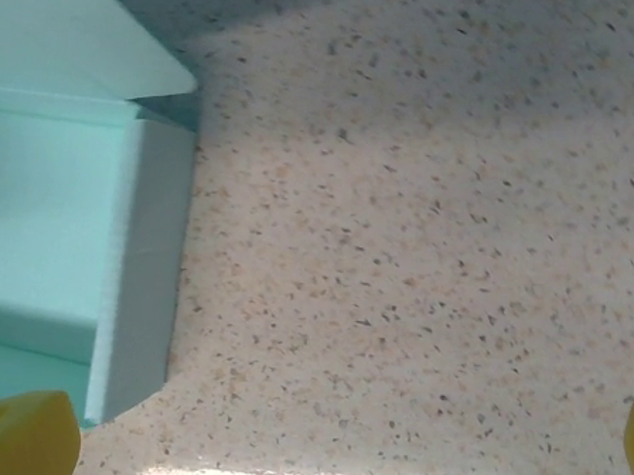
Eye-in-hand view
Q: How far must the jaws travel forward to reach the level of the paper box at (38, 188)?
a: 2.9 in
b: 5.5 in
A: b
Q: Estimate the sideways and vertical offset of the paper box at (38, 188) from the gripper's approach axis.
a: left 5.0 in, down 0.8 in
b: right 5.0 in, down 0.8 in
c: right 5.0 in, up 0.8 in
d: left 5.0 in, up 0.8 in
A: a
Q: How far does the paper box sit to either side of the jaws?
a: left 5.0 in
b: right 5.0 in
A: a
